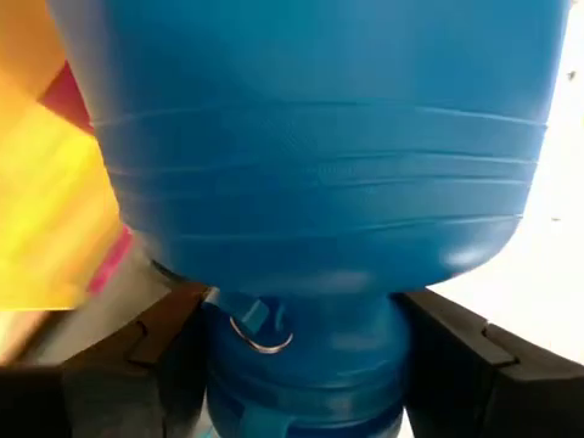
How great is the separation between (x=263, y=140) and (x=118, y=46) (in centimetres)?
2.7

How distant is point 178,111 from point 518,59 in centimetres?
5.5

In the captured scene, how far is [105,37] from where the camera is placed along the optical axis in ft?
0.194

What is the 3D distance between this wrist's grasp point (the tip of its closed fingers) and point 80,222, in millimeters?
362

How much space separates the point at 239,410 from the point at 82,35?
7.4 cm

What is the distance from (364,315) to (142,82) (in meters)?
0.056

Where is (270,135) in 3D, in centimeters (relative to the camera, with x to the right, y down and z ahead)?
(-0.3, -1.2, 5.9)

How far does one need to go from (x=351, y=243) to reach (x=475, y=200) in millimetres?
24

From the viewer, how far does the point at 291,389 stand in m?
0.074

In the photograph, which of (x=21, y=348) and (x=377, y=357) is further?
(x=21, y=348)

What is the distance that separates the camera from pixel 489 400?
0.063m

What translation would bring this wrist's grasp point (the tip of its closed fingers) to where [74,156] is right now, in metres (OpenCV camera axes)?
(-0.194, -0.075, 0.228)

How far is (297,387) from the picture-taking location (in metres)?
0.074

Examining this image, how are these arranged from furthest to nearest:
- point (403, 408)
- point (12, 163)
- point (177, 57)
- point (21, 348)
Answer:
point (21, 348) > point (12, 163) > point (403, 408) > point (177, 57)

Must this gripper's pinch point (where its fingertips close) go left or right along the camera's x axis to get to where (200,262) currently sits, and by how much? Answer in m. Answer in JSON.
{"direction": "left", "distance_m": 0.018}

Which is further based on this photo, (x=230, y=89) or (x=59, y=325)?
(x=59, y=325)

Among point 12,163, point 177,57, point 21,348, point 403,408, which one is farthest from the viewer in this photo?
point 21,348

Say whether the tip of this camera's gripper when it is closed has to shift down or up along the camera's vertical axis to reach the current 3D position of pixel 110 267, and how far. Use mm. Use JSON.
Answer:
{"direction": "down", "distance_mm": 41}

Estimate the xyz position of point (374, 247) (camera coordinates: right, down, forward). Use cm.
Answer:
(1.3, 0.5, 6.6)

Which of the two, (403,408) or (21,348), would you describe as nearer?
(403,408)

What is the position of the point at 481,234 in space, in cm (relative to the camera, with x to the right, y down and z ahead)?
(3.4, 0.3, 7.4)

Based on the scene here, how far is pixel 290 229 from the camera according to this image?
0.064m

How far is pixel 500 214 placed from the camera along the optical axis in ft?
0.246

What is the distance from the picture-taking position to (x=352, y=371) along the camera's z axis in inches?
2.92

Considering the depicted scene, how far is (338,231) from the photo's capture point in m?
0.064

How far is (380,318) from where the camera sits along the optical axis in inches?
3.05

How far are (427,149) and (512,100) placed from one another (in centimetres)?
1.8
